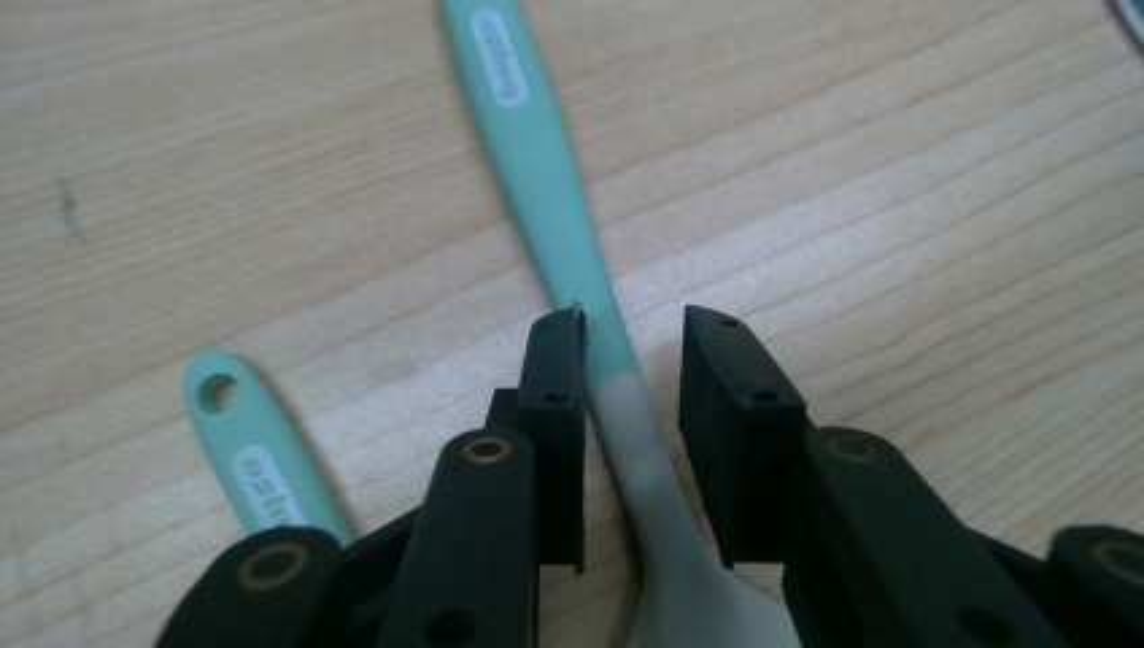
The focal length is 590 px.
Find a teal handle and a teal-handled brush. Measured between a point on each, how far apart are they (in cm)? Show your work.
Teal handle: at (268, 473), depth ≈ 10.4 cm
Teal-handled brush: at (700, 611), depth ≈ 8.9 cm
Gap across the image ≈ 7.6 cm
Depth gap = 10.4 - 8.9 = 1.5 cm
Total distance = sqrt(gap across the image^2 + depth gap^2) = sqrt(7.6^2 + 1.5^2) = 7.7 cm
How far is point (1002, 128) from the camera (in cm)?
13.0
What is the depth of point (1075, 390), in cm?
11.6
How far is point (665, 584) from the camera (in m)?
0.089
